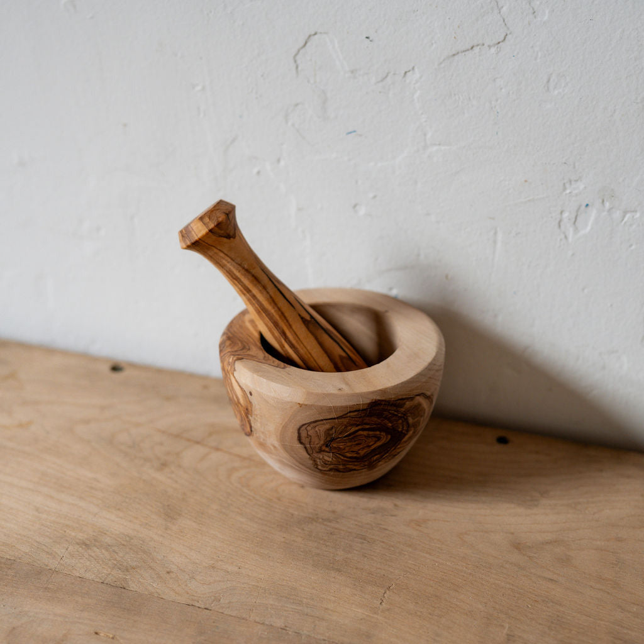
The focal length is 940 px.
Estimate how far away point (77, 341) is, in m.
0.663
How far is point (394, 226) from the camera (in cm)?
54.6
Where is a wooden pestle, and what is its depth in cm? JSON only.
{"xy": [268, 295], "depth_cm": 49.9}
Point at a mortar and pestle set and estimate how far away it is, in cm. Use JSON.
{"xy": [320, 367], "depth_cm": 51.2}
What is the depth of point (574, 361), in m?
0.555
